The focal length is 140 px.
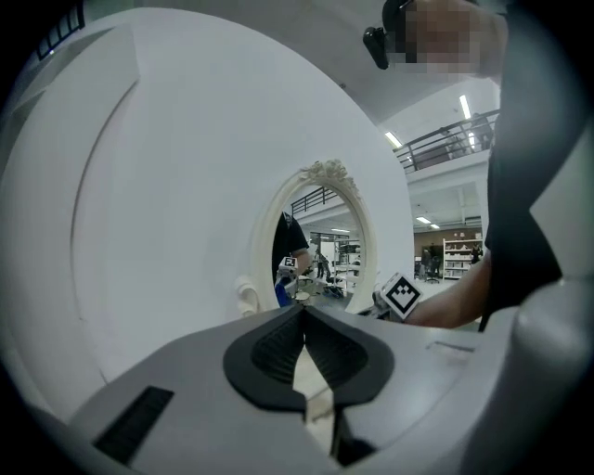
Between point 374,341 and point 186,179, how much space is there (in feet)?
1.536

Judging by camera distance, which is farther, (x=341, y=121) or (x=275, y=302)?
(x=341, y=121)

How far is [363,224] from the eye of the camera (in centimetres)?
60.3

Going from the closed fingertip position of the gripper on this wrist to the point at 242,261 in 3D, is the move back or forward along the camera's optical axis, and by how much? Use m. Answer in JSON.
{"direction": "forward", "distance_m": 0.255}

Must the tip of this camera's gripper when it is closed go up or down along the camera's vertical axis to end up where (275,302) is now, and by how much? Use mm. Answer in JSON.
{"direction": "down", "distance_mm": 125}

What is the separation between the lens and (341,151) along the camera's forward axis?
574 millimetres

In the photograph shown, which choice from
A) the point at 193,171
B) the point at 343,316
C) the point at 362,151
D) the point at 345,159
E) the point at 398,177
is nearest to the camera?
the point at 343,316

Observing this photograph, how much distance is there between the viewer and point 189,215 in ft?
1.000

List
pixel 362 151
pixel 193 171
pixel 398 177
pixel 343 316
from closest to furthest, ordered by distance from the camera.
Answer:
pixel 343 316 < pixel 193 171 < pixel 362 151 < pixel 398 177

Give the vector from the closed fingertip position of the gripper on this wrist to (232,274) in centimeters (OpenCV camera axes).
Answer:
(-19.0, 4.6, 24.1)

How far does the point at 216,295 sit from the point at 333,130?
815 mm

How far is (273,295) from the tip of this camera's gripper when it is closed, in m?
0.280

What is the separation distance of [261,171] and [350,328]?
44.1 cm

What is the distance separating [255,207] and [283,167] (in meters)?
0.167

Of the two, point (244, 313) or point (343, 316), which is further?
point (244, 313)

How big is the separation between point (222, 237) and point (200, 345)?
338 millimetres

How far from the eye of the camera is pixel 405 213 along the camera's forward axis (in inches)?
36.80

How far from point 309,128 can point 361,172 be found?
33.0cm

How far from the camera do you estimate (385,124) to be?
124.14 inches

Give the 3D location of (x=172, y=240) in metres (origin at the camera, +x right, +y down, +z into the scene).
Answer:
(-0.321, 0.008, 0.281)

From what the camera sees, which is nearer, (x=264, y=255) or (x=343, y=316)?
(x=343, y=316)

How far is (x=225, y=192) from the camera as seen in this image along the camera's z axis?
1.145 ft

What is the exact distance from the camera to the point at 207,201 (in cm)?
32.7

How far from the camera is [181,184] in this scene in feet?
0.962

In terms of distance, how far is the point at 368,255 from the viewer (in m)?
0.614

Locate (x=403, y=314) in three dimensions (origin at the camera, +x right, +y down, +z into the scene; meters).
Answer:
(0.193, 0.143, 0.207)

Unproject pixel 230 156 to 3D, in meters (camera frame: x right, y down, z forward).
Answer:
(-0.204, -0.240, 0.354)
